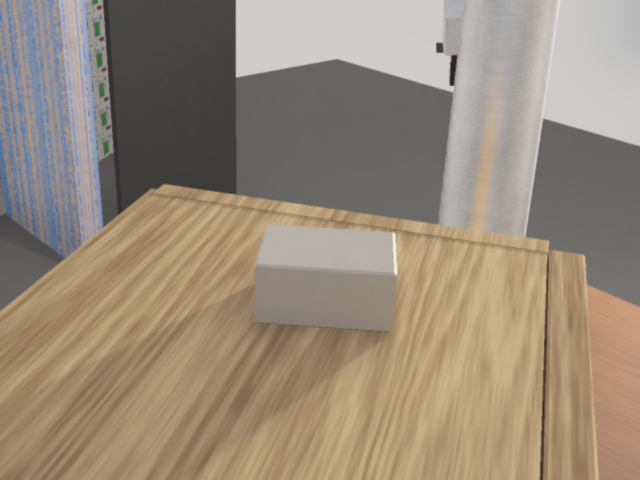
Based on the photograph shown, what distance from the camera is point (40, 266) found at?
10.745 ft

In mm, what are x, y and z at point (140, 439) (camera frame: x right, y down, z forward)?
(-48, 53, 215)

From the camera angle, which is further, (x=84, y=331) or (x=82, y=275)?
(x=82, y=275)

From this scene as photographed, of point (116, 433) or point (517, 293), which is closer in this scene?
point (116, 433)

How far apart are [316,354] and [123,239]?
0.108 meters

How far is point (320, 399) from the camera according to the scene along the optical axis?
234 millimetres

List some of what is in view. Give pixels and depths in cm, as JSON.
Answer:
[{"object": "block", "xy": [326, 278], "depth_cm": 26.0}]

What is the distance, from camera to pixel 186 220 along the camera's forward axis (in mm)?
340

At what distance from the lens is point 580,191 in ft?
14.001

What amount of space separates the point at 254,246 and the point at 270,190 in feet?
12.435

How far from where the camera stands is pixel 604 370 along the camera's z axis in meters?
1.161

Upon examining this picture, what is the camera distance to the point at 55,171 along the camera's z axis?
10.412 feet

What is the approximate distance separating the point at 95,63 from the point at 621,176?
2.895 metres

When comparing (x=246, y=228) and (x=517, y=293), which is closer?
(x=517, y=293)

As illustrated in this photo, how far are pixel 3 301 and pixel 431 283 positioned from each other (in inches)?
117.61

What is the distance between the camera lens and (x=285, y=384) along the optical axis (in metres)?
0.240

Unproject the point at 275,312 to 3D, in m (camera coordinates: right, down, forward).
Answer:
(-0.015, 0.024, 0.267)

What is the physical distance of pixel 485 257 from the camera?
0.321 m
